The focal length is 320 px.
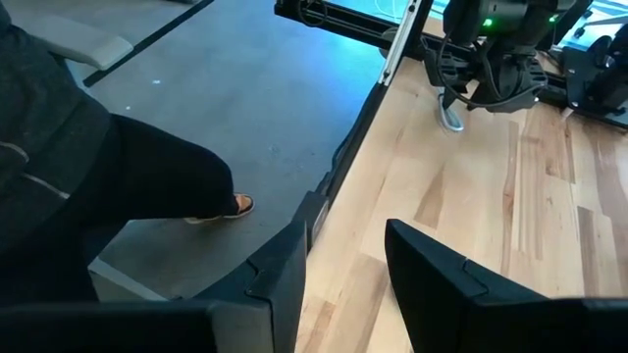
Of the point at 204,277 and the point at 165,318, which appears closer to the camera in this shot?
the point at 165,318

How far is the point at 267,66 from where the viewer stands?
1.96m

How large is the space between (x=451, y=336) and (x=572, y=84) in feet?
2.36

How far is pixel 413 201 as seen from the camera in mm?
431

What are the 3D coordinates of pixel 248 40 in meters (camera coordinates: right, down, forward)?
(-0.476, -0.910, 2.110)

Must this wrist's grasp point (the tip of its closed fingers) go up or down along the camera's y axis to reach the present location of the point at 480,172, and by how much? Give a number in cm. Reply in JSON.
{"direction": "up", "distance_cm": 2.6}

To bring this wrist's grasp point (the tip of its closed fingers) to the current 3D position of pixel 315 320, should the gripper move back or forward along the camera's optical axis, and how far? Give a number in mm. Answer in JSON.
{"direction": "forward", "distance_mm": 221}

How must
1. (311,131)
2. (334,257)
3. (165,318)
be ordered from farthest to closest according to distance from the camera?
(311,131), (334,257), (165,318)

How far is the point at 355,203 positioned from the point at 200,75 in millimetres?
1740

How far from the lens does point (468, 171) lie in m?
0.47

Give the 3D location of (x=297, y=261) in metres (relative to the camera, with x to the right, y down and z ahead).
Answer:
(-0.006, 0.022, 0.083)

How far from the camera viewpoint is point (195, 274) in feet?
3.91

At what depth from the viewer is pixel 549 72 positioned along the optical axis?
0.62 meters

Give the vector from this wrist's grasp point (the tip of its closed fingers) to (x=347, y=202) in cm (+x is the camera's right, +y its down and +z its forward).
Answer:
(2.6, 1.5, 31.0)

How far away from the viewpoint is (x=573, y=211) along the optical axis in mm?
447

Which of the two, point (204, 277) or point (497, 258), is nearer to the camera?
point (497, 258)

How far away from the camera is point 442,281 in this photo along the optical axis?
6.6 cm

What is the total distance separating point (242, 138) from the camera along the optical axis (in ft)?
5.23

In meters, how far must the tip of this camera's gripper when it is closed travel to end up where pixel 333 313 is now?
0.26

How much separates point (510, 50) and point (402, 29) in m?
0.20

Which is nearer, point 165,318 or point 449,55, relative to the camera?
point 165,318

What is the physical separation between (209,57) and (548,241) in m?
2.02

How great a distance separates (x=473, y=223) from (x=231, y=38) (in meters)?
2.11

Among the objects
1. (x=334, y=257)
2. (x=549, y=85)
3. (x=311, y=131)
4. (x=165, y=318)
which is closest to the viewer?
(x=165, y=318)

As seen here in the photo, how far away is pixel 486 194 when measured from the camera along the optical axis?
0.45 meters

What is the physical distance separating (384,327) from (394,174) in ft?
0.68

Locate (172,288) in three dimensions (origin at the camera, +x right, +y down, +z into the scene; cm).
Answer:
(-54.2, 41.0, 115.6)
